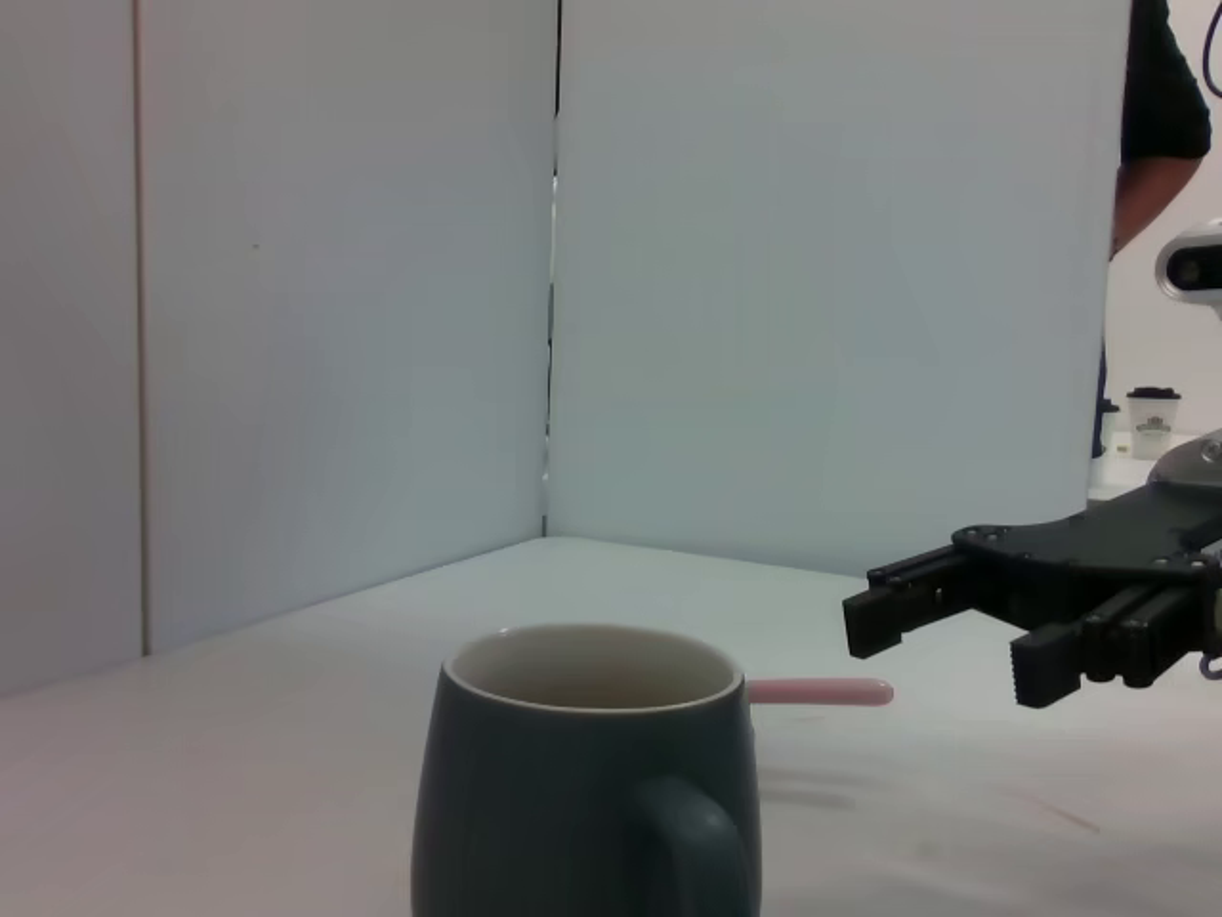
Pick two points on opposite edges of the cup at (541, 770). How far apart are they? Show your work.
True size ≈ 8.1 cm
Endpoints: (424, 770), (755, 770)
Apparent size = 755 - 424 = 331 px
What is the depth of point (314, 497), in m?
0.70
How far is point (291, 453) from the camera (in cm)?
67.5
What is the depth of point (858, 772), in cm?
47.7
